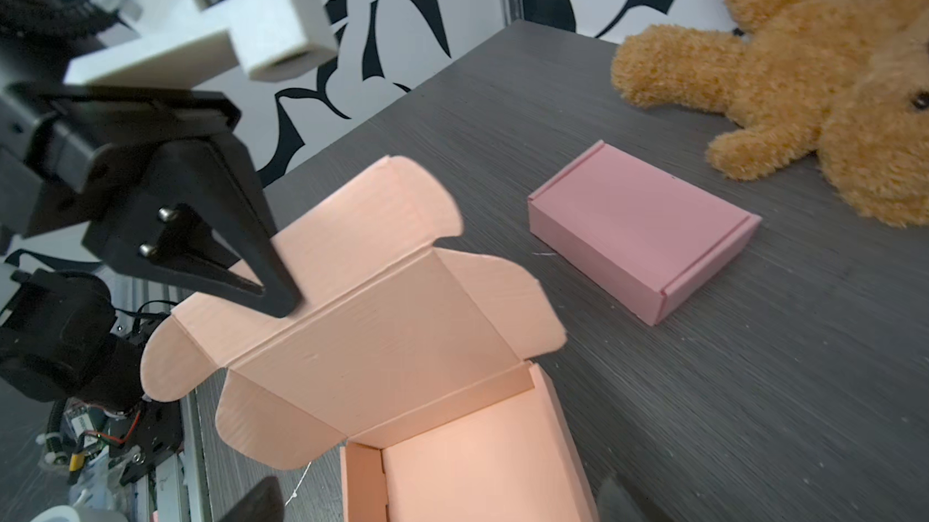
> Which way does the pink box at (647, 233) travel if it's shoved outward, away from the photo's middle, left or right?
Right.
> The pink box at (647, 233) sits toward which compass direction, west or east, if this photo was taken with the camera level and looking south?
West.
